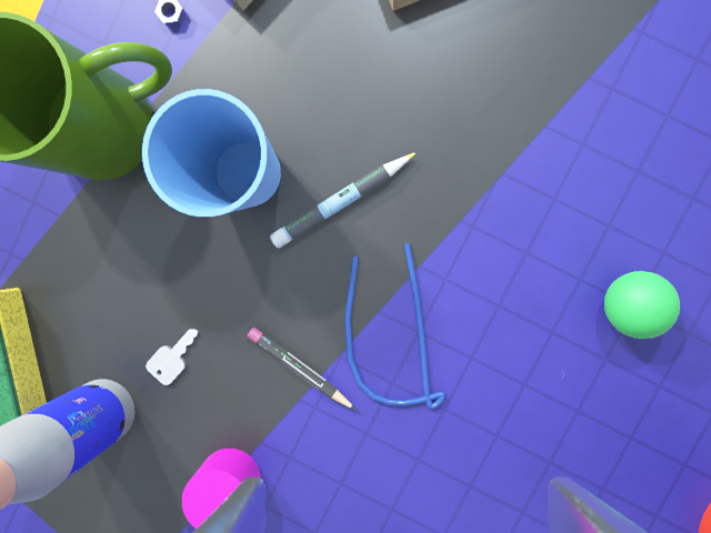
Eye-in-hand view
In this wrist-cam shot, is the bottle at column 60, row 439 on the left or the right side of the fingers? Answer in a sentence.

To line up with the bottle at column 60, row 439, the gripper must shift left.

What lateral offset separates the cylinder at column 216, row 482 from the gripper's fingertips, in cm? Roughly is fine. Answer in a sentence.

To be in line with the cylinder at column 216, row 482, the fingertips should slide 11 centimeters to the left.

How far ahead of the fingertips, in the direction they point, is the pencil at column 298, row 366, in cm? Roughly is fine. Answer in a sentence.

The approach-axis offset between the TCP and the pencil at column 298, row 366 is 24 centimeters.

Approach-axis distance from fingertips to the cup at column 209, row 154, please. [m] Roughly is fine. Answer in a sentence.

Along where the gripper points, the separation between its tips and the cup at column 209, row 154 is 0.23 meters.

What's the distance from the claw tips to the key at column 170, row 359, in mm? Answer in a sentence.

The key at column 170, row 359 sits 288 millimeters from the gripper's fingertips.

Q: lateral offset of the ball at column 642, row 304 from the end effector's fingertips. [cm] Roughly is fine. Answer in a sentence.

I need to move sideways to line up with the ball at column 642, row 304, and the move is 16 centimeters to the right.

